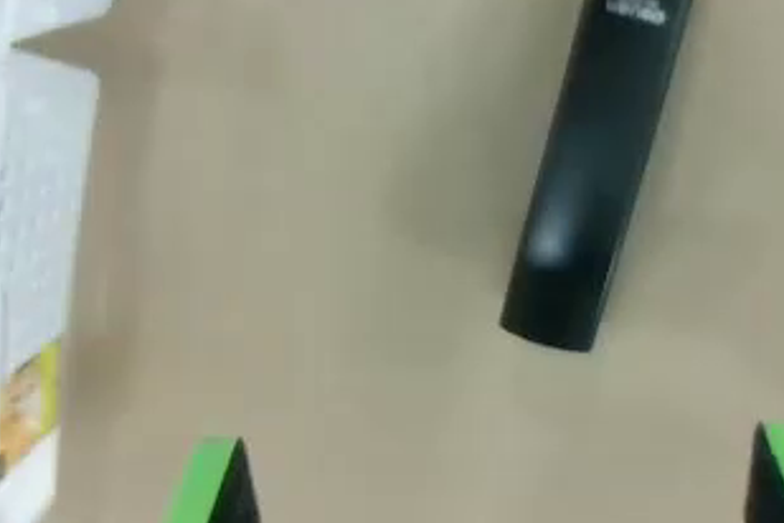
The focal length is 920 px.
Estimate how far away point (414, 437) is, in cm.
32.2
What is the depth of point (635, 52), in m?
0.246
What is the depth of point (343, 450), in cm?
32.7
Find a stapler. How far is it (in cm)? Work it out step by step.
Position in the image: (594, 153)
Endpoints: (547, 140), (646, 166)
Apparent size = sqrt((646 - 547)**2 + (166 - 140)**2) = 102 px
Physical size ~ 2.7 cm
Distance = focal length * physical size / apparent size = 920 * 2.7 / 102 = 24.4 cm
